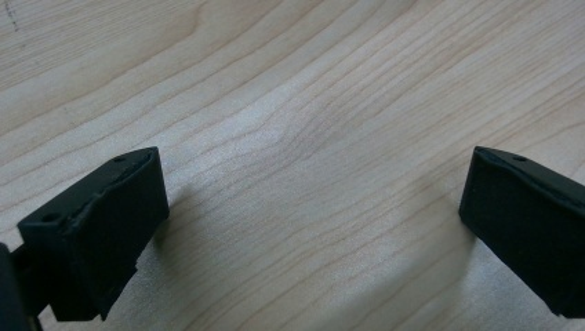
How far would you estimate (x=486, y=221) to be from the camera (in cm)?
7.6

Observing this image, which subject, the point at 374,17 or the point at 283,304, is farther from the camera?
the point at 374,17

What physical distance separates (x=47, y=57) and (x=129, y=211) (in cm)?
9.3

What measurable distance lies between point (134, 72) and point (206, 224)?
6.7 centimetres

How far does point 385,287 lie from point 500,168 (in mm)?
44

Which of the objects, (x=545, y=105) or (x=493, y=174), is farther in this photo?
(x=545, y=105)

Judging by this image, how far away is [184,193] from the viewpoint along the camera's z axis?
0.096 meters

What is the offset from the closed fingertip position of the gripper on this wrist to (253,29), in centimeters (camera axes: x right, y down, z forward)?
(-2.6, -5.8, 1.1)

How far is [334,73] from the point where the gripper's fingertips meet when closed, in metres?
0.038

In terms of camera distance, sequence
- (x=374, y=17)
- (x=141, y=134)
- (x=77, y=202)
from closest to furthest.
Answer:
(x=77, y=202) < (x=141, y=134) < (x=374, y=17)

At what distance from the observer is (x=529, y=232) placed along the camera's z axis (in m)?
0.065

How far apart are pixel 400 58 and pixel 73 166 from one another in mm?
125

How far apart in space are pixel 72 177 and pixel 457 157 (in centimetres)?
12.9

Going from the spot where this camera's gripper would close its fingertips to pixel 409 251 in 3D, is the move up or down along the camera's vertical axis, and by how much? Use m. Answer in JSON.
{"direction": "down", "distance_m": 0.024}

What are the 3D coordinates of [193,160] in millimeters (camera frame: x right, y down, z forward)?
(-33, -2, 101)

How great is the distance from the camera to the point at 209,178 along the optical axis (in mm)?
98

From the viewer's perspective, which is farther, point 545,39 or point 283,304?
point 545,39

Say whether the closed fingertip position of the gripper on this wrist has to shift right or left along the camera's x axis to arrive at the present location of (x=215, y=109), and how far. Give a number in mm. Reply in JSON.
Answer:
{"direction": "left", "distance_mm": 38}

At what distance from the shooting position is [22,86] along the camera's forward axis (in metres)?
0.111

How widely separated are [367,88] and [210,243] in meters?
0.078

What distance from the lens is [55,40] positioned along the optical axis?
12.0cm

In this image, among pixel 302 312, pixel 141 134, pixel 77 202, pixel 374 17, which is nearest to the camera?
pixel 77 202

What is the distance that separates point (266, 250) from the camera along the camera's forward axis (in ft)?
0.296

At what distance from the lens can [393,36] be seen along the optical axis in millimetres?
122

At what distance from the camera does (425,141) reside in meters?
0.105

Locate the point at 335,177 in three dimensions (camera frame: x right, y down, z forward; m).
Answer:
(0.014, 0.004, 0.099)

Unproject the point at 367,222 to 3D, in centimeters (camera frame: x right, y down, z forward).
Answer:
(2.3, 1.8, 9.4)
